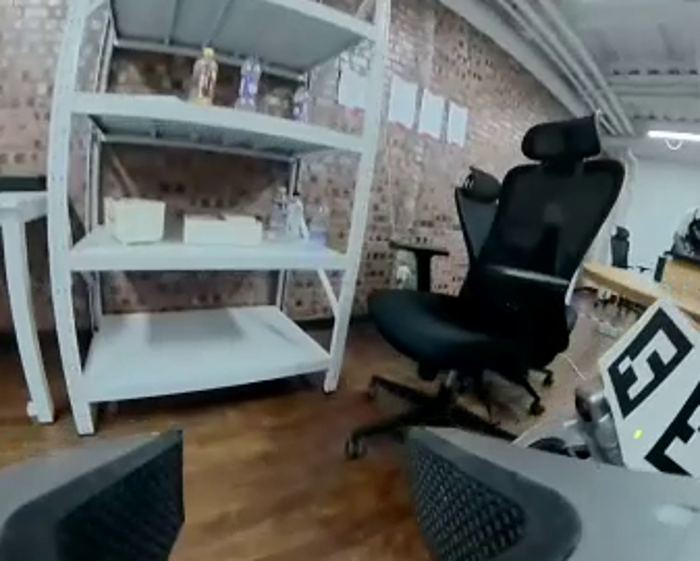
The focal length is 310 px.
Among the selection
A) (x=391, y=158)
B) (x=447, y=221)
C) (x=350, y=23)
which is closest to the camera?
(x=350, y=23)

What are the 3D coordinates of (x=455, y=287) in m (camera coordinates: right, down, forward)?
(0.926, 0.062, 2.724)

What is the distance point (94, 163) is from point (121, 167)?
0.398 feet

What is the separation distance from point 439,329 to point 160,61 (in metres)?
1.527

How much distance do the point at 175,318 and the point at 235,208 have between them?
0.608m

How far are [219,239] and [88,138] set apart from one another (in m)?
0.772

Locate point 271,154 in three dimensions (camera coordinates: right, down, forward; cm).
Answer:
(-37.5, -62.1, 144.3)

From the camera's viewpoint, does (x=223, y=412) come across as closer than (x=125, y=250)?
No

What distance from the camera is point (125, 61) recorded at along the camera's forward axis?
3.171ft

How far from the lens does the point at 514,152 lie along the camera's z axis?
275.0 cm

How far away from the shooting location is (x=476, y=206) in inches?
65.20

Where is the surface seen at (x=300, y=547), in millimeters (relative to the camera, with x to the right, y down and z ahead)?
(-99, 643, 612)

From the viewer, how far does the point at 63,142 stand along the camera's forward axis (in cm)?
54.0

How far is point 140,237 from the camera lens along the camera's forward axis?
31.17 inches

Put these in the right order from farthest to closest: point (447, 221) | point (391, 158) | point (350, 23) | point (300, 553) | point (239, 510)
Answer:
point (447, 221)
point (391, 158)
point (350, 23)
point (239, 510)
point (300, 553)

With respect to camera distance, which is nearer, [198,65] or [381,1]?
[198,65]

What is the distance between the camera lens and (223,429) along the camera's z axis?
95.8cm

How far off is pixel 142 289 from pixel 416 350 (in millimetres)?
1255

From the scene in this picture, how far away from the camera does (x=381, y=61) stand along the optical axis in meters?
0.994

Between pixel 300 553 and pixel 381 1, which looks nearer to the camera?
pixel 300 553

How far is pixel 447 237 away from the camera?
2468mm

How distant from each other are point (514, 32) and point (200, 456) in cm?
379.1

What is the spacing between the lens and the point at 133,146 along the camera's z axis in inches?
43.25
